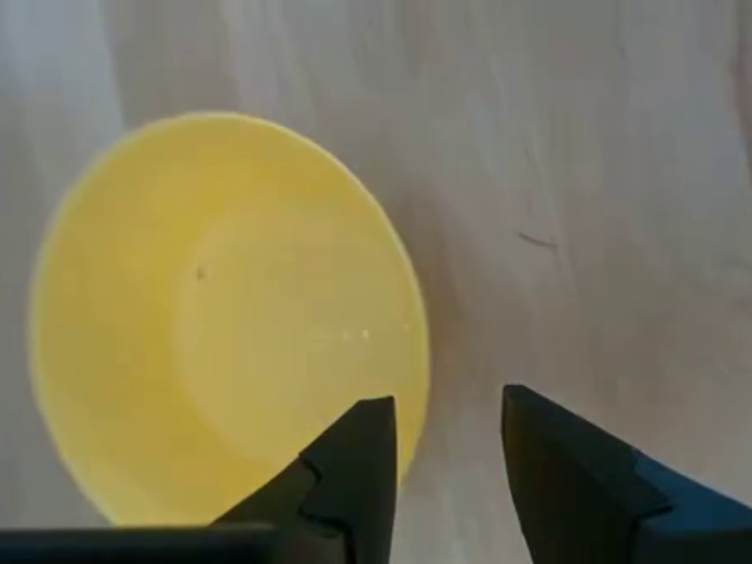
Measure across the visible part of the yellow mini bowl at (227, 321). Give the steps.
Real span ≈ 11.2 cm
Opposite edges: (30, 347), (416, 280)
Span in pixels = √((416 - 30)² + (347 - 280)²) = 392 px
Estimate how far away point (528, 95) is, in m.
0.154
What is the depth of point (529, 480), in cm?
8.8
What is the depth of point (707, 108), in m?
0.140
